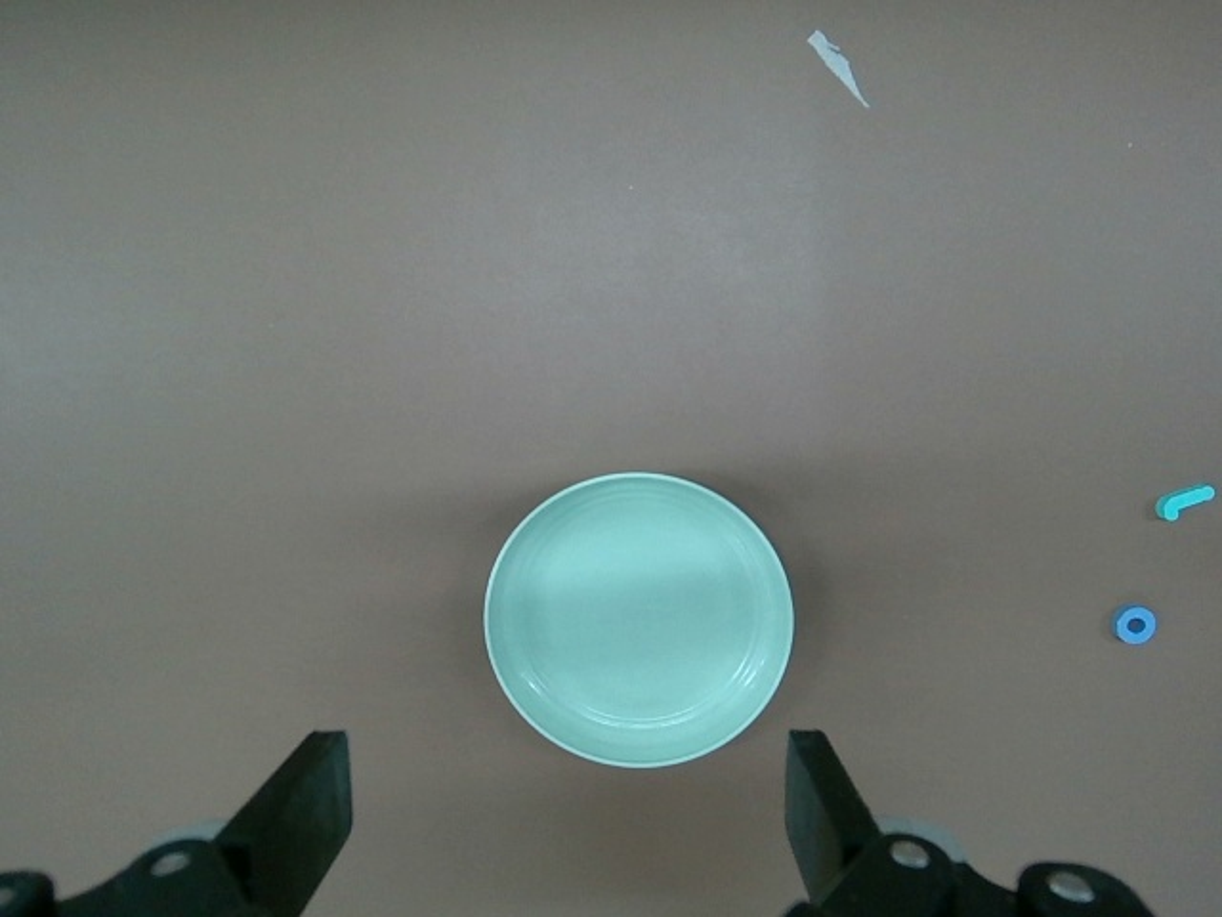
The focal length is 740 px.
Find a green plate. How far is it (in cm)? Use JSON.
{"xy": [638, 610], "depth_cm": 49.2}
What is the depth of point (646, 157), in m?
0.457
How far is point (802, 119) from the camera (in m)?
0.451
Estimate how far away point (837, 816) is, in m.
0.116
